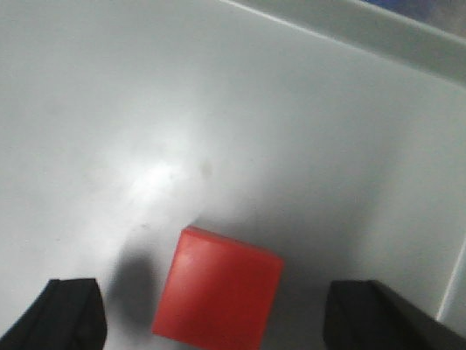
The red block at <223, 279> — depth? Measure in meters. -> 0.134 m
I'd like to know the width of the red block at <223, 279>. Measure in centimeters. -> 3.3 cm
